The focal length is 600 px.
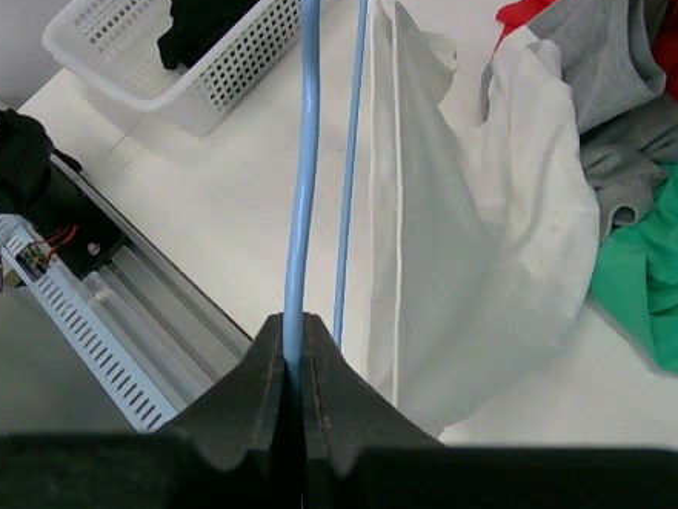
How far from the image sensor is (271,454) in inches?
2.61

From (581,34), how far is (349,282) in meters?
0.282

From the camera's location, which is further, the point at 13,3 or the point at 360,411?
the point at 13,3

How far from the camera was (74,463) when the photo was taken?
3.2 cm

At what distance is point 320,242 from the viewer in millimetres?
575

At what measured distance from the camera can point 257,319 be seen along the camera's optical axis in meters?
0.554

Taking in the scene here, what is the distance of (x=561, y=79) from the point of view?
0.496m

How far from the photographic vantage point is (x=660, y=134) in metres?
0.501

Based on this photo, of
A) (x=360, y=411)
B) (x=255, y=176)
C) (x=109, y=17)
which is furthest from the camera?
(x=109, y=17)

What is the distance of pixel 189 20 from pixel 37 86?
0.330 metres

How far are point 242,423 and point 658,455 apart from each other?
5.6 cm

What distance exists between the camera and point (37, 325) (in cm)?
62.3

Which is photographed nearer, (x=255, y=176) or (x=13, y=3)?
(x=255, y=176)

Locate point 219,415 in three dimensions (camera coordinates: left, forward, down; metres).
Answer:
(0.017, 0.082, 0.022)

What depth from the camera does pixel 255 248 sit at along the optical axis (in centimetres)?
59.2

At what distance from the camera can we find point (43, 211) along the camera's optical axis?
620mm

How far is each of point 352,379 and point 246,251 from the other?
0.504 meters

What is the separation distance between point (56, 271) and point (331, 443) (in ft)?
2.151

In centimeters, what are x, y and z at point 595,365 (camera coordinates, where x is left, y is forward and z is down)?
(-19.1, 46.0, 8.3)

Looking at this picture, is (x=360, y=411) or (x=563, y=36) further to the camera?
(x=563, y=36)

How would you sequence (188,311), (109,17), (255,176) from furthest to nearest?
(109,17), (255,176), (188,311)

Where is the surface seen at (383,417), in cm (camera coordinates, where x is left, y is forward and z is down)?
(-0.6, 8.3, 2.2)

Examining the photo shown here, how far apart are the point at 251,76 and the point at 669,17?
411mm
